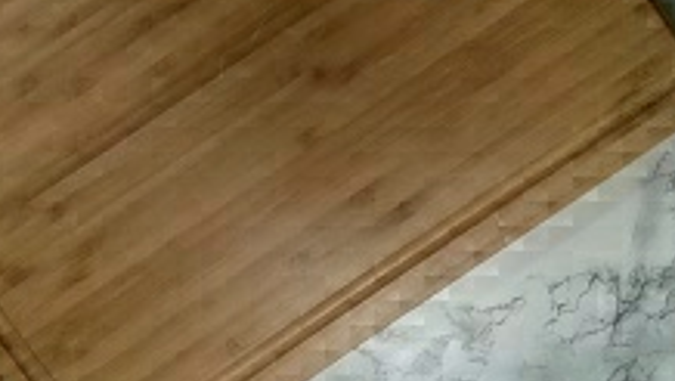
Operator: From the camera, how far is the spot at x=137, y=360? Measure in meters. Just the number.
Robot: 0.426
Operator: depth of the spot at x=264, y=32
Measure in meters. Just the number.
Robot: 0.433
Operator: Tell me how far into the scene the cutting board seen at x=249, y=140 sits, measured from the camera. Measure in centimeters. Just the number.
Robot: 43.1
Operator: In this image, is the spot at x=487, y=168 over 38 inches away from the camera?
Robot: No
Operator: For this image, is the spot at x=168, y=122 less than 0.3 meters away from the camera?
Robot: No
